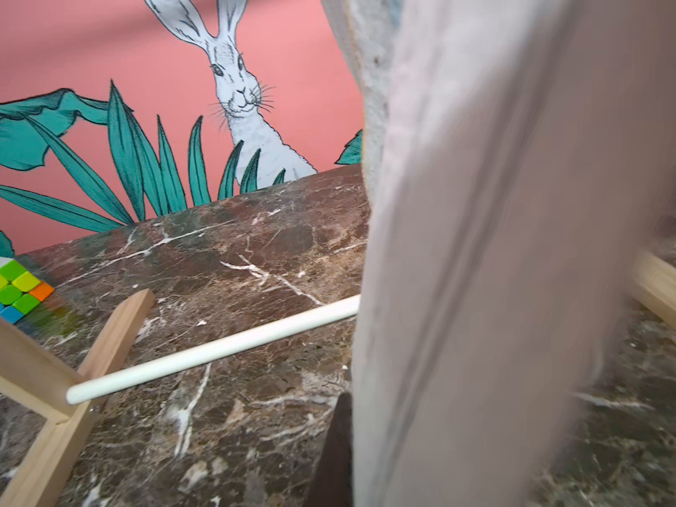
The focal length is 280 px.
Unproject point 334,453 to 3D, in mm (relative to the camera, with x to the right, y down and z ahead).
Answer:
(-1, 44, 69)

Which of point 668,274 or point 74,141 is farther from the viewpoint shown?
point 74,141

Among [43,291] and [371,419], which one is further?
[43,291]

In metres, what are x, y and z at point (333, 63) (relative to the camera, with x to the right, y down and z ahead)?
(-0.005, -0.264, 0.416)

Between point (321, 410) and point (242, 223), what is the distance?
280 millimetres

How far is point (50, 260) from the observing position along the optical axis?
46.3 centimetres

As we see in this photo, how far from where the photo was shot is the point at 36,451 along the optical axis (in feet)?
0.685

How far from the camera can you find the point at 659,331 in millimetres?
166

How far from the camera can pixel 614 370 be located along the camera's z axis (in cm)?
15.8

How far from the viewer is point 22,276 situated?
359 mm

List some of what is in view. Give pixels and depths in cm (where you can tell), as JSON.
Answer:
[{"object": "white ribbed insole", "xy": [505, 263]}, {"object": "low white crossbar", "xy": [219, 346], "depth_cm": 21.9}]

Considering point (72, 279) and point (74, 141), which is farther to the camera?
point (74, 141)

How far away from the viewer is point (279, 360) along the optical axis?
0.226 metres

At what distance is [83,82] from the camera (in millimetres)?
408

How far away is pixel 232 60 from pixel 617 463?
0.528m

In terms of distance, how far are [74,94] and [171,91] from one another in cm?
12.7

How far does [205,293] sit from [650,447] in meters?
0.342

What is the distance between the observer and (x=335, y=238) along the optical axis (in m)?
0.322
